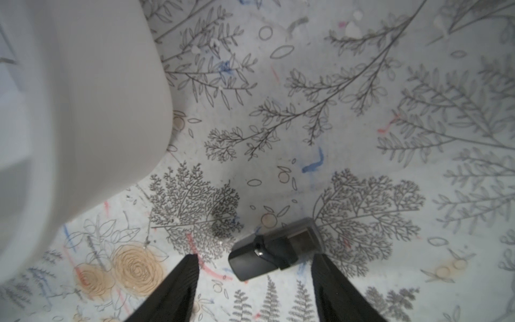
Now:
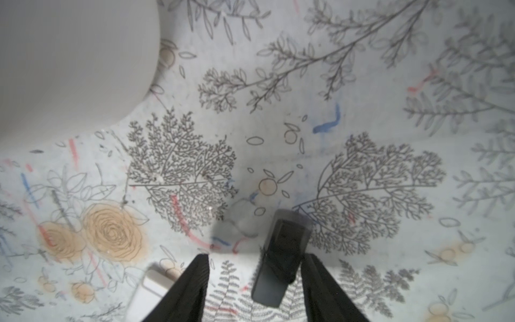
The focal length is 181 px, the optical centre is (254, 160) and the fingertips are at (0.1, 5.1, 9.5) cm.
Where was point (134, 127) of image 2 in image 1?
[154, 179]
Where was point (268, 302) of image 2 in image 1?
out of view
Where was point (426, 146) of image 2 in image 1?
[402, 176]
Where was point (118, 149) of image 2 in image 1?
[142, 198]
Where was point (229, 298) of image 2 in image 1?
out of view
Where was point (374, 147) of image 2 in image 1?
[357, 180]
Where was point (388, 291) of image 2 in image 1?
[393, 311]
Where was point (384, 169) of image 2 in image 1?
[369, 198]
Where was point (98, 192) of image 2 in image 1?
[125, 235]
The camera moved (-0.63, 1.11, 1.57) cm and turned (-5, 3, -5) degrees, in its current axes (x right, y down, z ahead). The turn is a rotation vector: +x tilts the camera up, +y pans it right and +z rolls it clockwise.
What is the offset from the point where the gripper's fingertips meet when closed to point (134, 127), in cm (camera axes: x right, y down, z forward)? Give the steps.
In image 1: (154, 179)
Lens distortion: small, but non-square pixels can throw off triangulation
Estimated depth ≈ 9.0 cm
Right of the camera = (x - centre x) · depth / focal length = (134 - 254) · 9.0 / 181 = -6.0 cm
Down from the camera = (y - centre y) · depth / focal length = (127 - 160) · 9.0 / 181 = -1.6 cm
From the fingertips = (right, down, depth) - fingertips = (-6.0, -1.6, 9.0) - (0.1, 5.1, 9.5) = (-6.1, -6.7, -0.5) cm
Between the fingers? no
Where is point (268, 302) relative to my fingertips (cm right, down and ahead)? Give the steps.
In image 1: out of view, so can't triangulate
Estimated depth ≈ 10.0 cm
Right of the camera ≈ 0.8 cm
Down from the camera ≈ 7.3 cm
From the fingertips = (right, down, depth) - fingertips = (0.8, 7.3, 10.0) - (0.1, 5.1, 9.5) = (0.7, 2.2, 0.5) cm
Between the fingers? no
